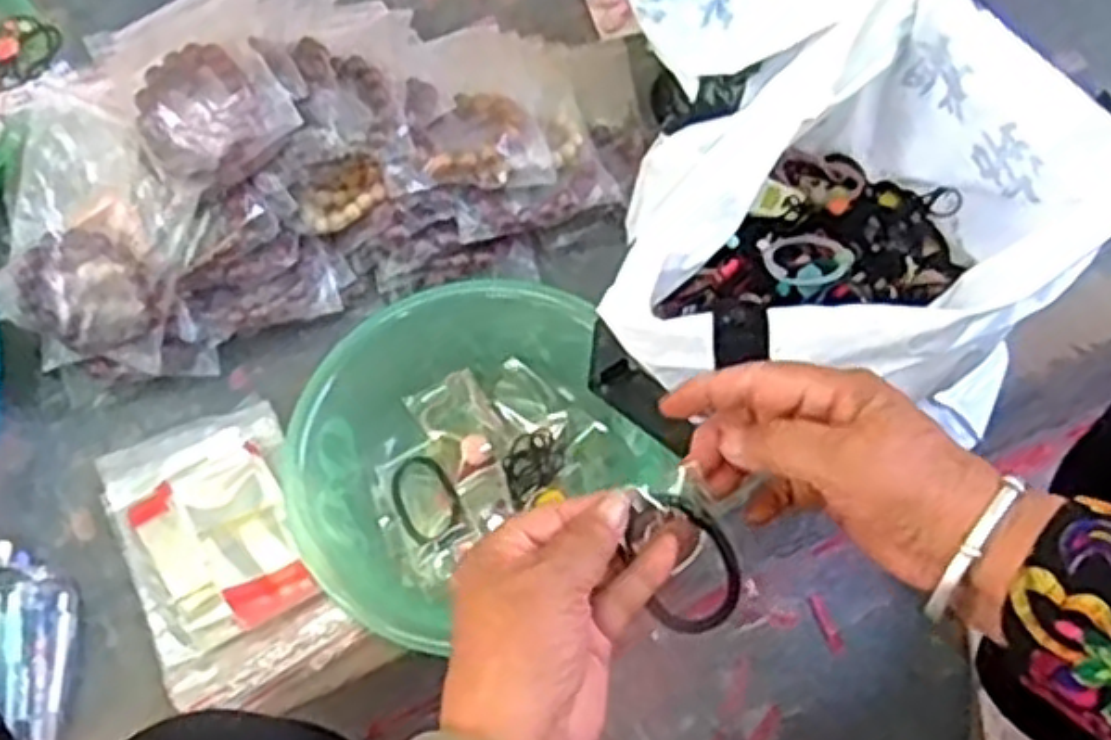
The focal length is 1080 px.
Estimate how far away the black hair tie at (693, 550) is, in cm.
45.5
